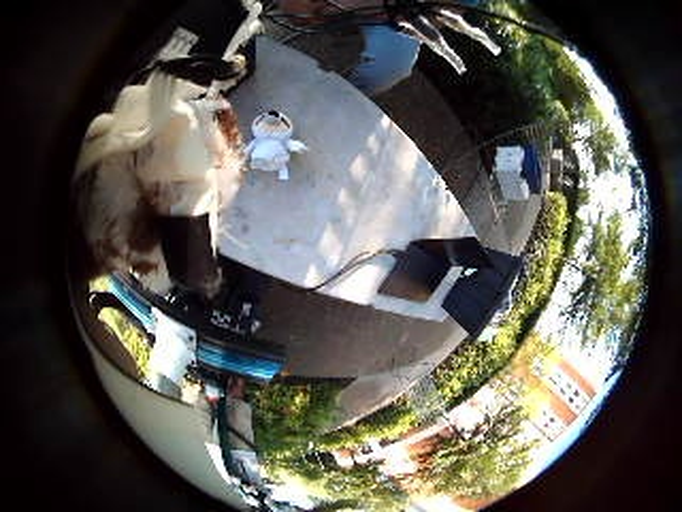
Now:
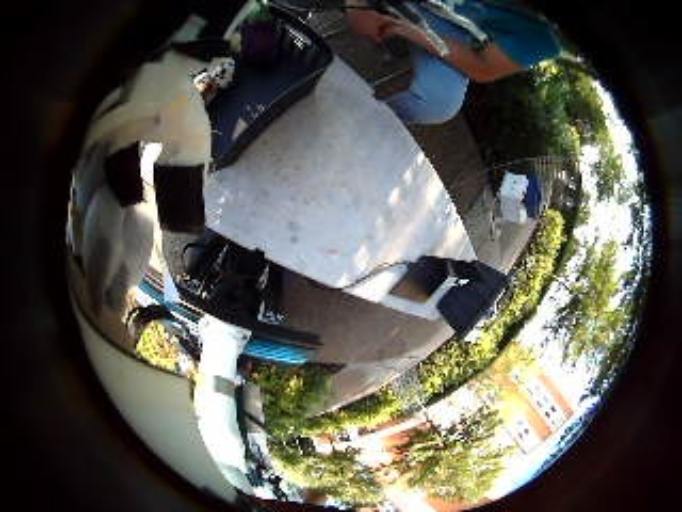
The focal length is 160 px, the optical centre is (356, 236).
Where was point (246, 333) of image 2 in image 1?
[190, 333]
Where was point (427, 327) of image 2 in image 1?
[438, 330]
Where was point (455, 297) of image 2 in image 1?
[462, 292]
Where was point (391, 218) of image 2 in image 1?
[359, 195]
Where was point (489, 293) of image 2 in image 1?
[500, 282]
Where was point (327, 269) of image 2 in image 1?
[290, 264]
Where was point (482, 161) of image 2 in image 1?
[471, 139]
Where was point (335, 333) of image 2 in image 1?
[337, 345]
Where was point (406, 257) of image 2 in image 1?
[390, 243]
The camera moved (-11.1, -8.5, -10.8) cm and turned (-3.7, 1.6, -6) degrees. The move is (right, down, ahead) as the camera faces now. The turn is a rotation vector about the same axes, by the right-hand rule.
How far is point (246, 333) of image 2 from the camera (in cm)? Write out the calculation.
Match in image 1: (190, 333)
Lens distortion: too large to triangulate
Estimated depth ≈ 31.6 cm
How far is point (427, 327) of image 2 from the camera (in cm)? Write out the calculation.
Match in image 1: (438, 330)
Lens distortion: too large to triangulate
Estimated depth ≈ 232.4 cm
